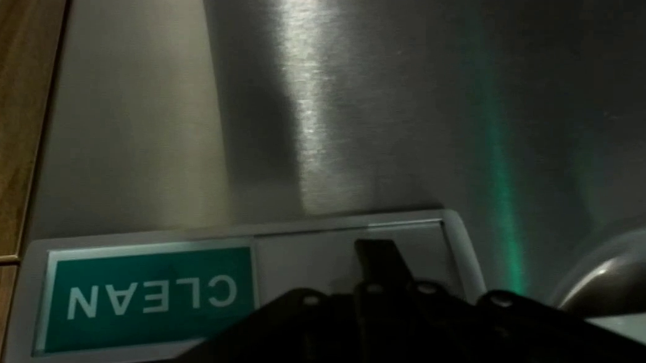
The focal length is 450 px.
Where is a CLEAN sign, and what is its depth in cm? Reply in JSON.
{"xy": [220, 264], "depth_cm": 18.0}
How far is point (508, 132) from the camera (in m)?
0.228
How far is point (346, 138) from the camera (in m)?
0.219
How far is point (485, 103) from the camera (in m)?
0.238
